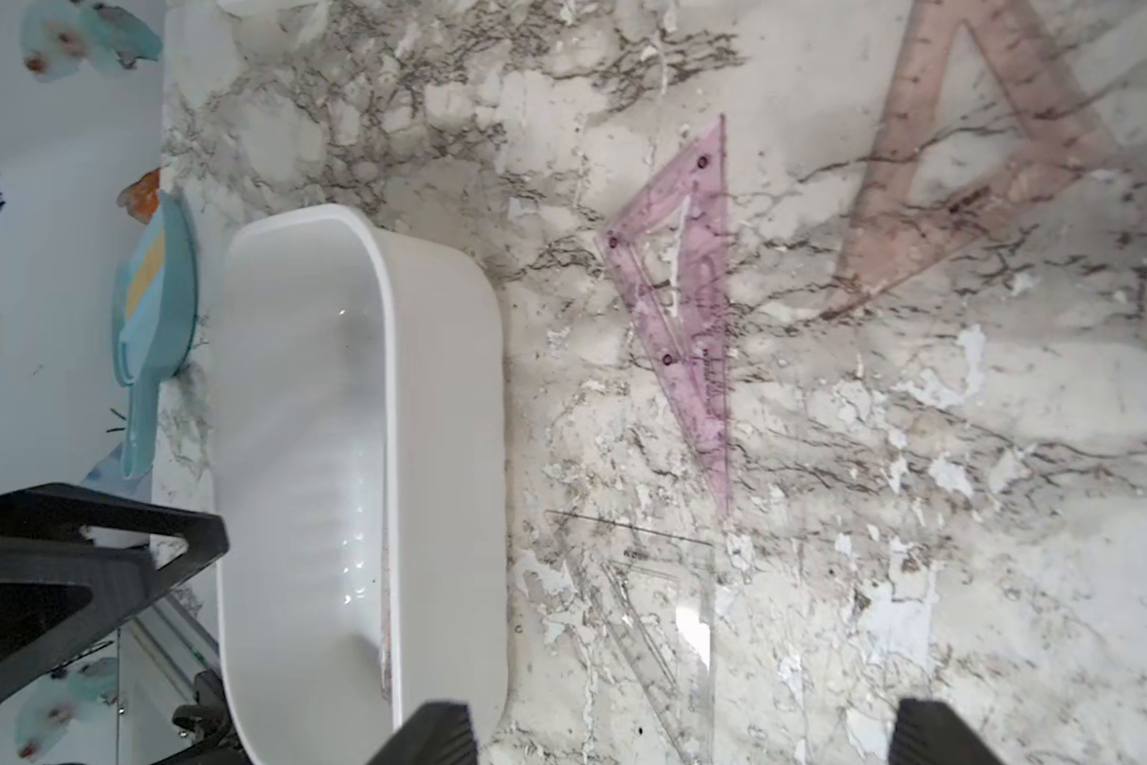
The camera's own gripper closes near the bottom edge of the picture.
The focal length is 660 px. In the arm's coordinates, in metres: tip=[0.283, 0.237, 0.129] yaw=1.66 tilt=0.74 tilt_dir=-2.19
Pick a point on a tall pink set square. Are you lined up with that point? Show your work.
Tall pink set square: pixel (970, 128)
Going straight down, the gripper lands at: (905, 552)
Gap right in the picture ≈ 0.017 m
Gap up in the picture ≈ 0.115 m
Picture right, in the arm's axes = (cos(yaw), sin(yaw)) = (cos(1.66), sin(1.66)) = (-0.089, 0.996)
Picture up, in the arm's axes = (-sin(yaw), cos(yaw)) = (-0.996, -0.089)
Move = gap right * picture right + gap up * picture up = 0.017 * (-0.089, 0.996) + 0.115 * (-0.996, -0.089) = (-0.116, 0.007) m
Goal = tip + move = (0.283, 0.237) + (-0.116, 0.007) = (0.167, 0.244) m
Distance to move = sqrt((-0.116)^2 + 0.007^2) = 0.116 m
Lined up (within 0.02 m)? 0.116 >= 0.02, so no
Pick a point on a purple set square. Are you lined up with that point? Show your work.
Purple set square: pixel (687, 321)
Going straight down, the gripper lands at: (905, 552)
Gap right in the picture ≈ -0.077 m
Gap up in the picture ≈ 0.067 m
Picture right, in the arm's axes = (cos(yaw), sin(yaw)) = (cos(1.66), sin(1.66)) = (-0.089, 0.996)
Picture up, in the arm's axes = (-sin(yaw), cos(yaw)) = (-0.996, -0.089)
Move = gap right * picture right + gap up * picture up = -0.077 * (-0.089, 0.996) + 0.067 * (-0.996, -0.089) = (-0.060, -0.083) m
Goal = tip + move = (0.283, 0.237) + (-0.060, -0.083) = (0.223, 0.154) m
Distance to move = sqrt((-0.060)^2 + (-0.083)^2) = 0.102 m
Lined up (within 0.02 m)? 0.102 >= 0.02, so no
